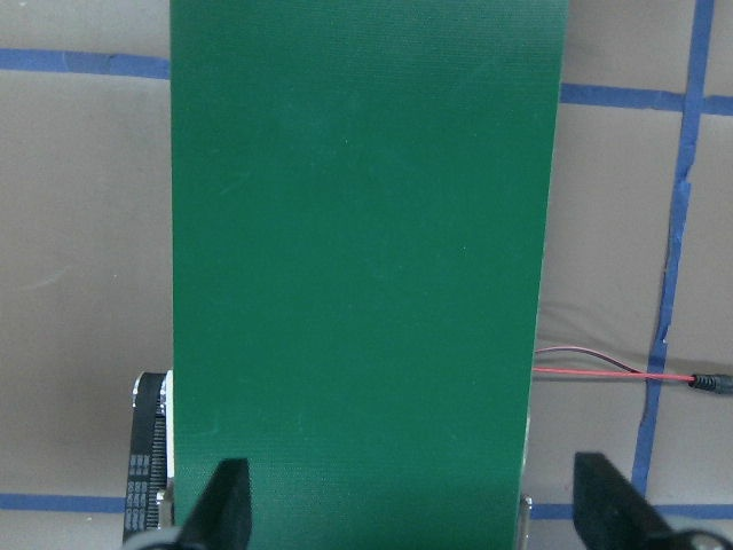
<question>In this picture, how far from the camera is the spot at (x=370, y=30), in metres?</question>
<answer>0.199 metres</answer>
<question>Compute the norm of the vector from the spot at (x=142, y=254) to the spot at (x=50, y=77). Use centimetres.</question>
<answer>9.8 centimetres</answer>
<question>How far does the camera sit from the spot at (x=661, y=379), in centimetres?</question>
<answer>30.4 centimetres</answer>
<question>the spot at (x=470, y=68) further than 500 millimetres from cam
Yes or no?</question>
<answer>No</answer>
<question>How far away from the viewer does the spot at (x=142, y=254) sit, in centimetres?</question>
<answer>28.0 centimetres</answer>
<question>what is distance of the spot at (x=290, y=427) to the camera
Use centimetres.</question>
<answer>22.3 centimetres</answer>
